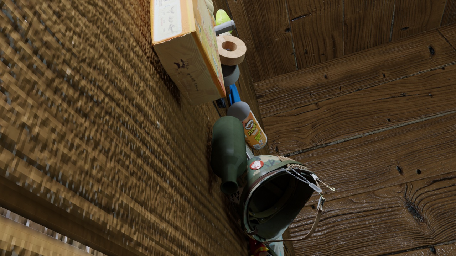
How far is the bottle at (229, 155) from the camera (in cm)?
65.5
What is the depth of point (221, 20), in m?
0.960
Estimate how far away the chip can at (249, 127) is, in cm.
110.7
